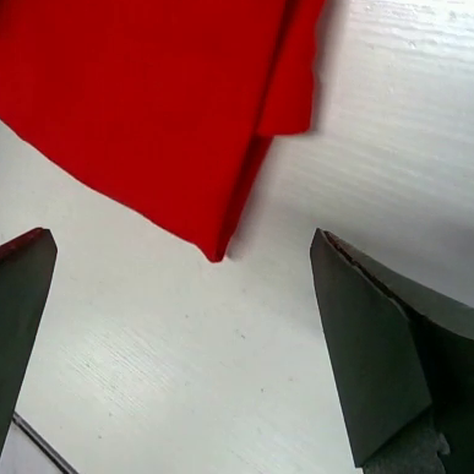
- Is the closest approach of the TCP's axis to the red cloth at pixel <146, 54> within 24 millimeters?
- nope
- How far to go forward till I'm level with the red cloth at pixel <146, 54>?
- around 0.142 meters
